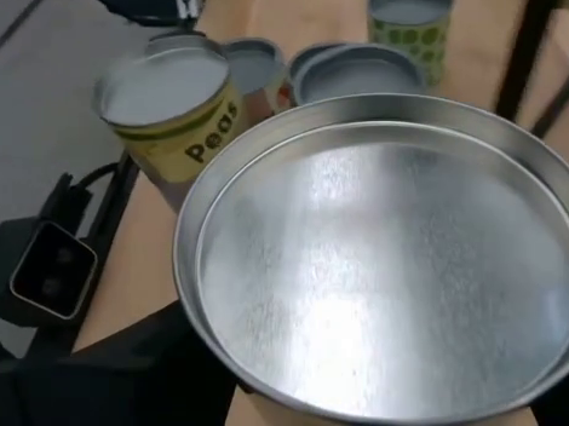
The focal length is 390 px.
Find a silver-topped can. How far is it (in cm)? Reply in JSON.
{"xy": [253, 55], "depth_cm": 27.1}
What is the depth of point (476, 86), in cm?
31.1
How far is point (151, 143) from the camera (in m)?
0.174
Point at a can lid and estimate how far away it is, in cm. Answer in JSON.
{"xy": [162, 81], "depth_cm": 19.3}
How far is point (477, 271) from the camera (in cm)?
8.1
